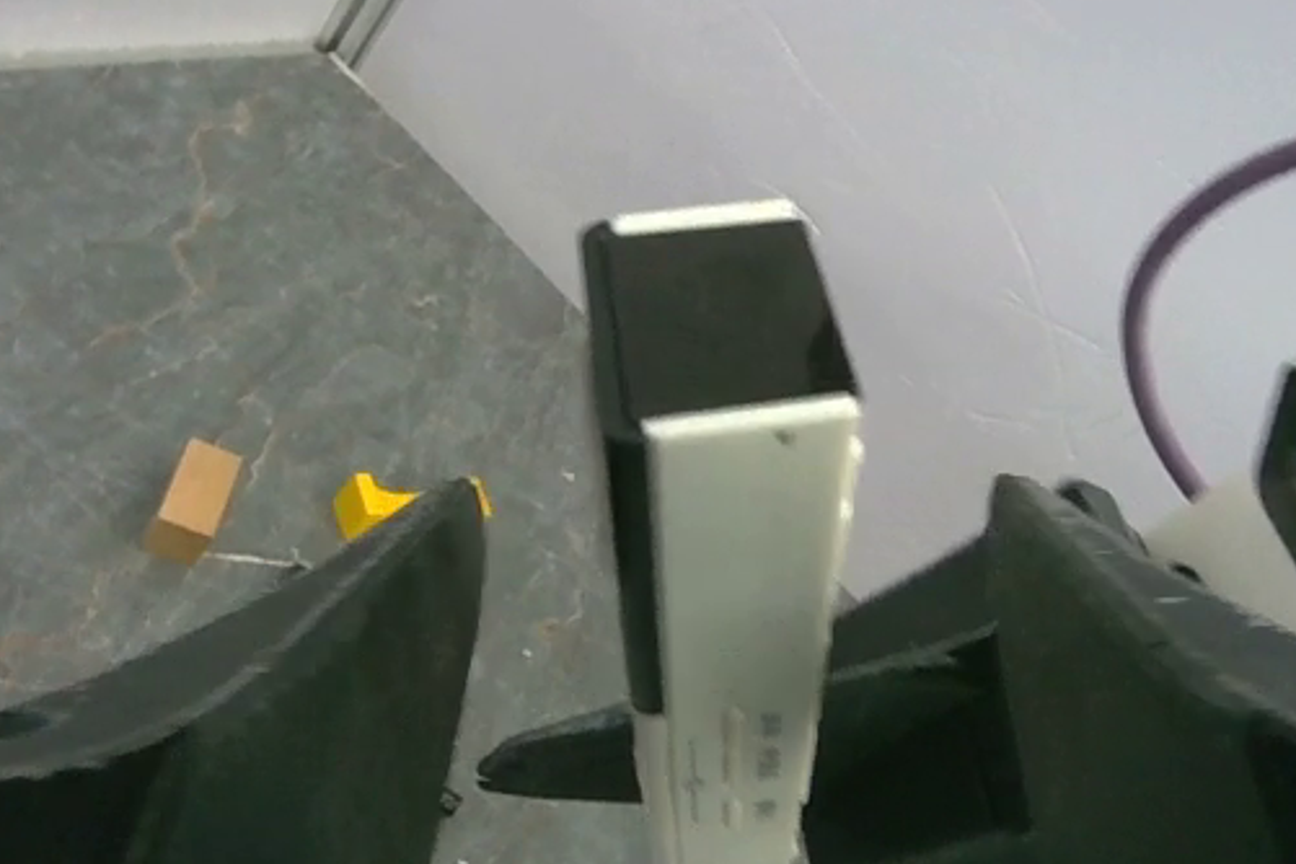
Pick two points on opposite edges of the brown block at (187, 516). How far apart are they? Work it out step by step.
Actual span ≈ 5.3 cm
Edges: (168, 558), (220, 448)
Span in pixels = sqrt((220 - 168)^2 + (558 - 448)^2) = 122 px
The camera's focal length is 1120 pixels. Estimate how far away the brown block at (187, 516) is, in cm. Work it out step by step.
Distance from the camera = focal length * actual span / span in pixels = 1120 * 5.3 / 122 = 48.7 cm
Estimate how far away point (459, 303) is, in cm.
75.4
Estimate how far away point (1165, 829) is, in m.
0.089
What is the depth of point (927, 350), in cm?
80.1
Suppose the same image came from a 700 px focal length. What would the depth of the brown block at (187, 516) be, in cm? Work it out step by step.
Distance from the camera = focal length * actual span / span in pixels = 700 * 5.3 / 122 = 30.4 cm
